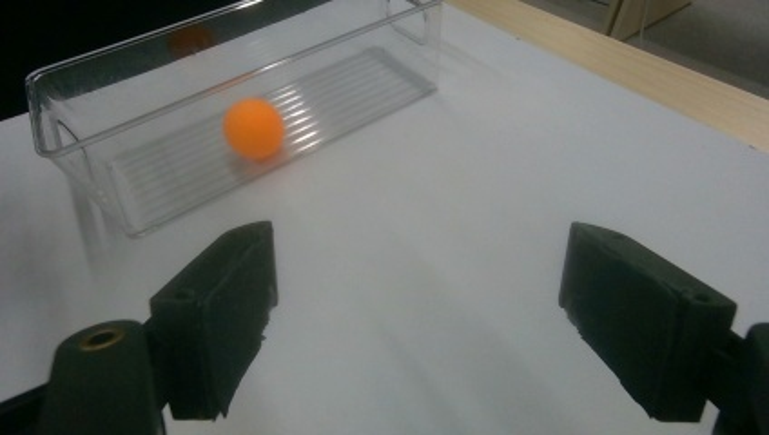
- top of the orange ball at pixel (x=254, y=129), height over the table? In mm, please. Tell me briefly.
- Its top is 53 millimeters up.
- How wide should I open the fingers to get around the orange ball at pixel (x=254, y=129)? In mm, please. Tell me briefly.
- It measures about 37 millimeters.
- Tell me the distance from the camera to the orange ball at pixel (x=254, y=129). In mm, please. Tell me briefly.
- Approximately 252 millimeters.
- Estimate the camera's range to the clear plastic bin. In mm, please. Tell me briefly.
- Its depth is about 203 millimeters.
